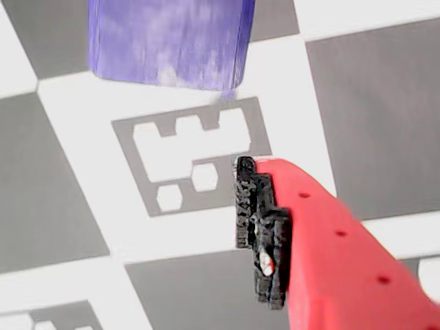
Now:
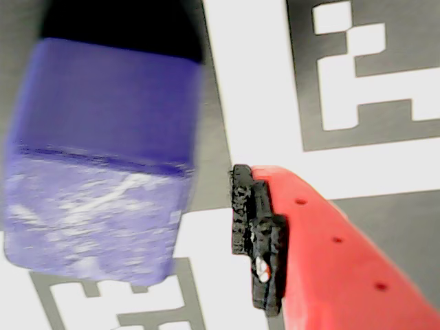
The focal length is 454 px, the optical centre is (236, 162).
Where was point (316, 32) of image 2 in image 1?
out of view
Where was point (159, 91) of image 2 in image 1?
out of view
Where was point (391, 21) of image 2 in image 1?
out of view
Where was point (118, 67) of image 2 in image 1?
out of view
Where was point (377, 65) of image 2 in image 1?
out of view
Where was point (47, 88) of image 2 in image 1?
out of view
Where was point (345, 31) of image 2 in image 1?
out of view
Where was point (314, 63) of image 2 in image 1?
out of view
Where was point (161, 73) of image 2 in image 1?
out of view
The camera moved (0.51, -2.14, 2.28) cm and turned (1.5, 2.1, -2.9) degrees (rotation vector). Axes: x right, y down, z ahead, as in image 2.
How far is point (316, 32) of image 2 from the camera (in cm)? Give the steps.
Same point in image 1: out of view, so can't triangulate
Depth ≈ 5.6 cm
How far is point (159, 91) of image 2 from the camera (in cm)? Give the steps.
Same point in image 1: out of view, so can't triangulate
Depth ≈ 5.4 cm
